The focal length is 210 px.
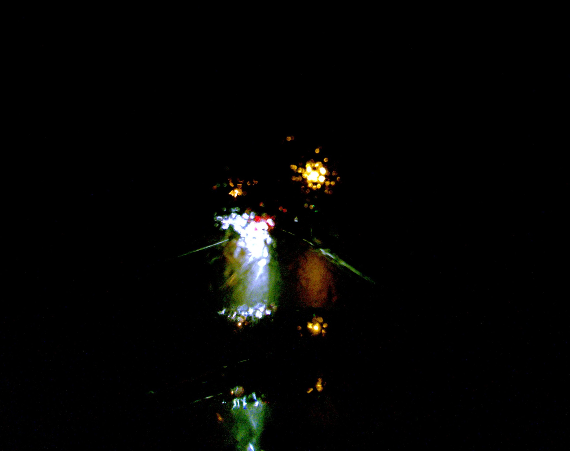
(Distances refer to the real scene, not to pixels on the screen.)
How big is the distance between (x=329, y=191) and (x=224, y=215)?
59.6ft

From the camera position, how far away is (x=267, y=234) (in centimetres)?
2872

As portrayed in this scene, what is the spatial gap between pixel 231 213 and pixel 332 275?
854 inches

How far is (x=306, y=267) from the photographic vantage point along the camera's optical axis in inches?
294

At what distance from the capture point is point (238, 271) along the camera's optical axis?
7.03 m

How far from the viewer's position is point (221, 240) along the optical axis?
19403mm

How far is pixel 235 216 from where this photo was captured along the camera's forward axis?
86.3 feet

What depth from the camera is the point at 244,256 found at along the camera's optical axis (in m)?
10.2

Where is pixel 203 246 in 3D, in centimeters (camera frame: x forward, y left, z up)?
(1455, 584, -151)

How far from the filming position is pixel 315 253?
11246 millimetres

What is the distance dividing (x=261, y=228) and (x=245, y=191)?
5381 millimetres

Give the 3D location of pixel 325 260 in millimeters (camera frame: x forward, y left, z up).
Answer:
(8624, -1466, -1462)

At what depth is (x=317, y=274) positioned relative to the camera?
6281 mm

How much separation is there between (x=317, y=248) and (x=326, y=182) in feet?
82.2

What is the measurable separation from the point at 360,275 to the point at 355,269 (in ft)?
1.99

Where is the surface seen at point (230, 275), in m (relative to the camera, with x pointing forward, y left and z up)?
(6.54, 1.79, -1.55)

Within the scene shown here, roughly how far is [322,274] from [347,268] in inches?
53.7

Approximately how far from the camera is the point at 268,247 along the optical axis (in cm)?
1388
